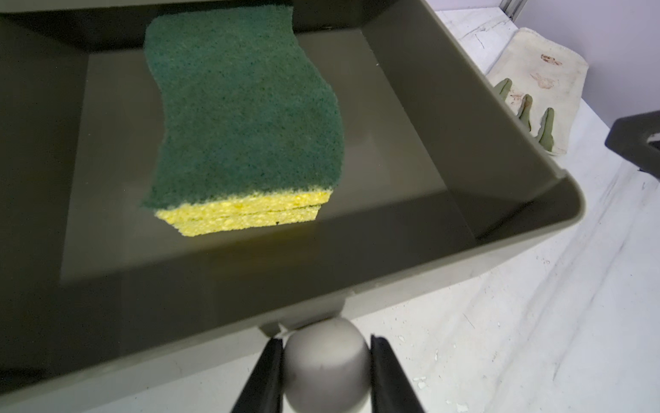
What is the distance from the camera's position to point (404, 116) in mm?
180

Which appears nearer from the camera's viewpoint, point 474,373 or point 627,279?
point 474,373

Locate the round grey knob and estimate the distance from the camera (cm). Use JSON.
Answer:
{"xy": [326, 378], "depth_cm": 8.2}

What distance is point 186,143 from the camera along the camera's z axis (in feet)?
0.328

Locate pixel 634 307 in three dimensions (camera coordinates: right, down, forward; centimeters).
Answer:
(32.3, 10.0, 31.4)

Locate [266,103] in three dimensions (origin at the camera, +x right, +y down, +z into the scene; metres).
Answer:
(-0.025, -0.038, 0.110)

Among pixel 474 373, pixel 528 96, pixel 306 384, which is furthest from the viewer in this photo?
pixel 528 96

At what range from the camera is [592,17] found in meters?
0.478

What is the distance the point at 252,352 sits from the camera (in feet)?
0.362

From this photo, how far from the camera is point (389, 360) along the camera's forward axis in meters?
0.084

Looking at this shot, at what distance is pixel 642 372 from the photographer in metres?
0.285

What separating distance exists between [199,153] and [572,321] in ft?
1.225

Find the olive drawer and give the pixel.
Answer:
[191,316]

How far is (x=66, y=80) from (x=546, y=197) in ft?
0.743

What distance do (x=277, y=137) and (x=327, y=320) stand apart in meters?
0.061

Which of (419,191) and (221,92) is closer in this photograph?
(221,92)

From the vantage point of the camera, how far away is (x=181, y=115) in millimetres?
104

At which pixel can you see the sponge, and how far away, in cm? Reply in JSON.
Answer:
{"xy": [244, 115], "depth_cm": 10.8}

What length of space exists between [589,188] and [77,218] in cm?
52.2

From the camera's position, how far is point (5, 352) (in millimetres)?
96
